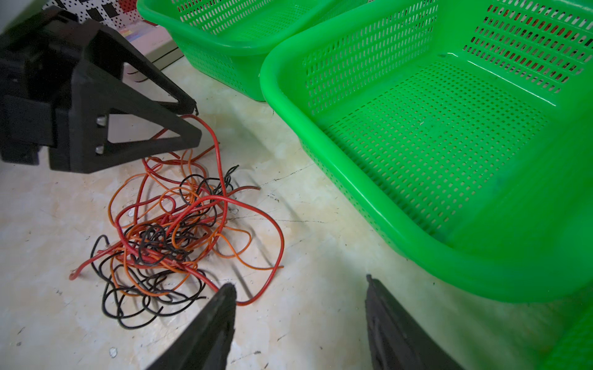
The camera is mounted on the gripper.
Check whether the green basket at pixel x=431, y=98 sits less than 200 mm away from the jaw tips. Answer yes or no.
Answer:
no
